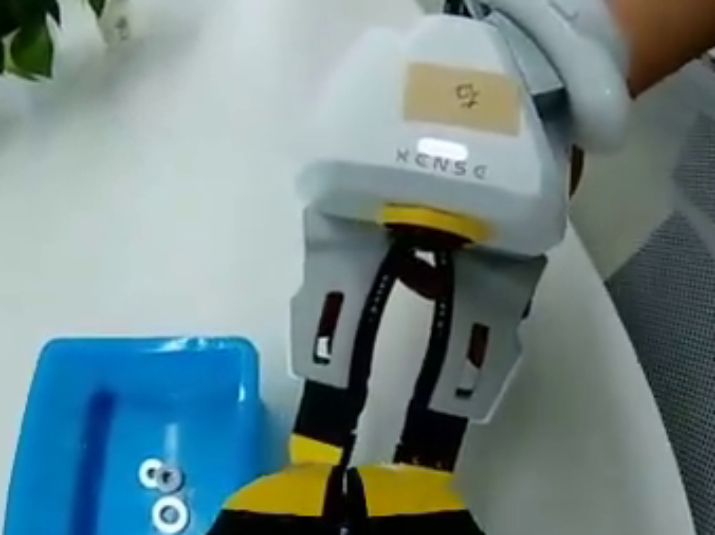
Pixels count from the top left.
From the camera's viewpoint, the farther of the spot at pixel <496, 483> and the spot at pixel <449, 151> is the spot at pixel <496, 483>.
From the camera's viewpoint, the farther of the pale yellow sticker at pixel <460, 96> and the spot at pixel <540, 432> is the spot at pixel <540, 432>.
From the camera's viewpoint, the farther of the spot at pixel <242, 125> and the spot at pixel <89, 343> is the spot at pixel <242, 125>.
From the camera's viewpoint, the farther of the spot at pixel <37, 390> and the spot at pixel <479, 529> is the spot at pixel <37, 390>.
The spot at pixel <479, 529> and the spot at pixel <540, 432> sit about 17.6 centimeters from each other.
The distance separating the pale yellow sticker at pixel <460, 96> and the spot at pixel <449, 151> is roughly 1.4 centimeters.
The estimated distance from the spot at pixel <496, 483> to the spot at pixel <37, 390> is 24.0 centimeters.
